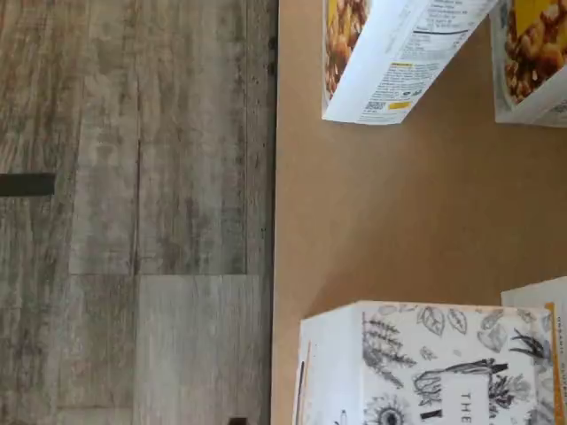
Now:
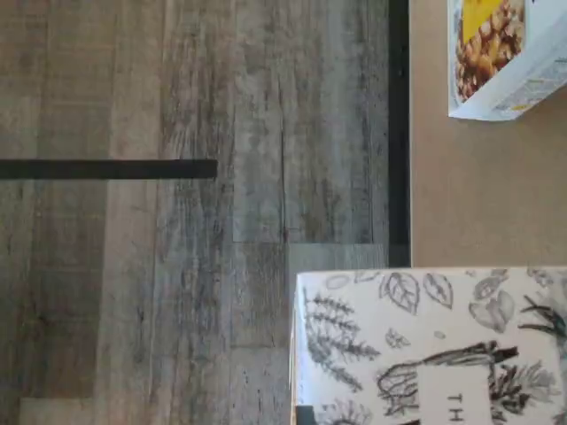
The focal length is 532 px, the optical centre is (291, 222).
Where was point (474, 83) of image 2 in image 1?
[334, 70]
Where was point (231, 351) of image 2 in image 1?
[57, 414]
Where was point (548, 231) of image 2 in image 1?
[442, 256]
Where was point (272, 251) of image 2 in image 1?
[118, 284]
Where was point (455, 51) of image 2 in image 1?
[323, 39]
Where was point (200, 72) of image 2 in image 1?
[42, 71]
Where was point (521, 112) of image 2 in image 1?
[404, 112]
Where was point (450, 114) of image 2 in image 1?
[323, 116]
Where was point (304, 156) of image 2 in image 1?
[165, 170]
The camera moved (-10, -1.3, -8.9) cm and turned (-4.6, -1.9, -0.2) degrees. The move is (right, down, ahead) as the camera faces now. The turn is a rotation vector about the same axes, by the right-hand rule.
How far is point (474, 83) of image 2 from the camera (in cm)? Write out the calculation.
Match in image 1: (334, 70)
Lens distortion: small
With the camera's turn undone = (334, 70) rotated by (4.6, 1.9, 0.2) degrees = (354, 22)
Disparity in x = 354 - 474 = -120 px
Pixels from centre = 354 - 291 = 63 px
Depth = (focal length * move right - pixels from centre * move ahead) / disparity = (532 * (-10) - 63 * (-8.9)) / (-120) = (-5320 - (-560.7)) / (-120) = -4759.3 / (-120) = 39.7 cm
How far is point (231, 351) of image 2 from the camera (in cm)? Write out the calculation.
Match in image 1: (57, 414)
Lens distortion: small
With the camera's turn undone = (57, 414) rotated by (4.6, 1.9, 0.2) degrees = (83, 364)
Disparity in x = 83 - 231 = -148 px
Pixels from centre = 83 - 291 = -208 px
Depth = (focal length * move right - pixels from centre * move ahead) / disparity = (532 * (-10) - (-208) * (-8.9)) / (-148) = (-5320 - 1851.2) / (-148) = -7171.2 / (-148) = 48.5 cm
